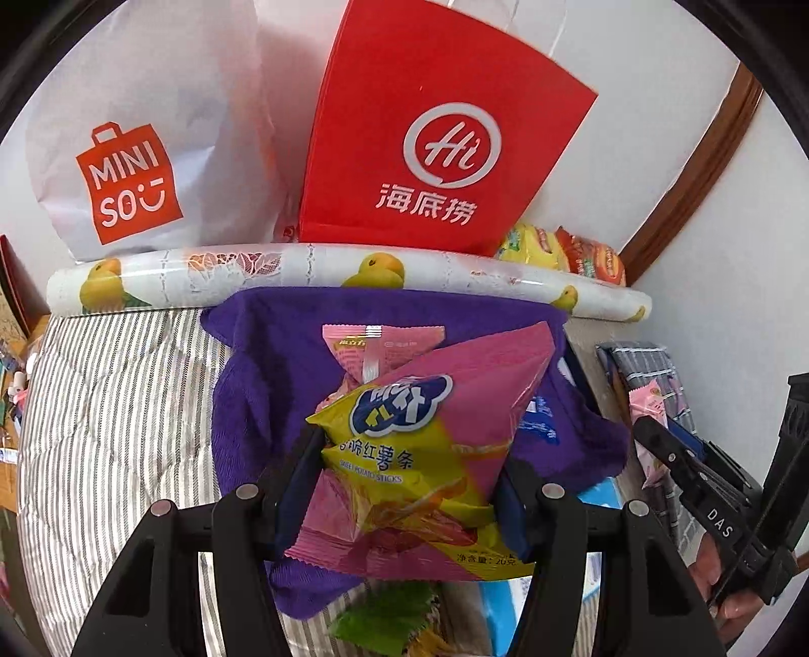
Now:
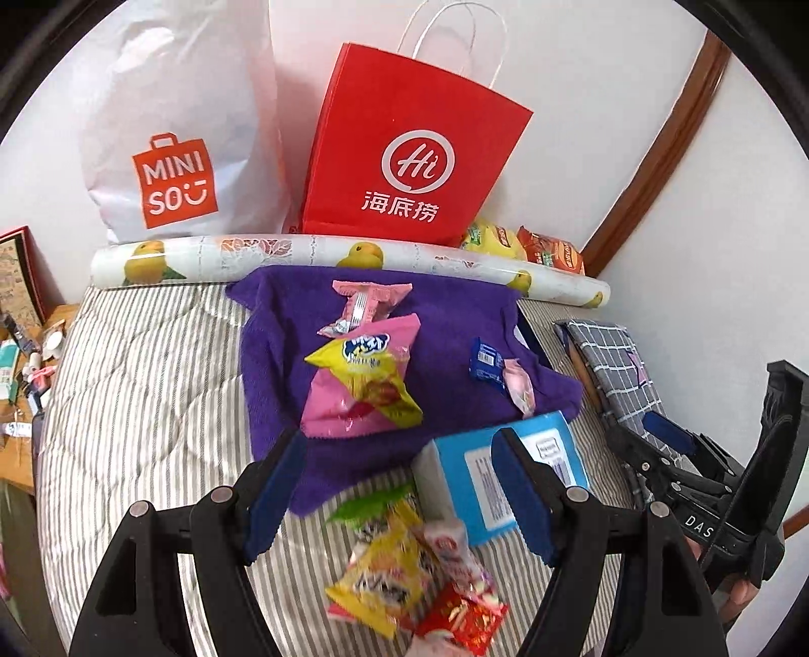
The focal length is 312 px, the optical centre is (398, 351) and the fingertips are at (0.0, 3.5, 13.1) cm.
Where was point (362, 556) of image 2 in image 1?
out of view
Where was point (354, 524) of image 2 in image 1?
[369, 646]
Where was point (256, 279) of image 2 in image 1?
[235, 306]
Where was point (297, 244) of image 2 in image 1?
[288, 258]
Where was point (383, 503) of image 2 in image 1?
[403, 633]
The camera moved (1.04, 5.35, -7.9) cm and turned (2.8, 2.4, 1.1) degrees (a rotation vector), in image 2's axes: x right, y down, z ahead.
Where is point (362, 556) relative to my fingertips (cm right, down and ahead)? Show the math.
Same point in image 1: out of view, so can't triangulate
Depth by eye ≈ 17.2 cm
Right of the camera ≈ -2.4 cm
Down from the camera ≈ 13.5 cm
Offset = (right, down, depth) - fingertips = (-2.4, 13.5, 17.2) - (0.0, 3.5, 13.1) = (-2.4, 10.0, 4.1) cm
Would the fingertips close on that exact spot? no
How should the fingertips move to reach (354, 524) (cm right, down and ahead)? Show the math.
Same point in image 1: (369, 646)
Lens distortion: too large to triangulate
Depth by eye ≈ 18.8 cm
Right of the camera ≈ -3.0 cm
Down from the camera ≈ 11.8 cm
Offset = (right, down, depth) - fingertips = (-3.0, 11.8, 18.8) - (0.0, 3.5, 13.1) = (-3.0, 8.3, 5.7) cm
Would the fingertips close on that exact spot? no
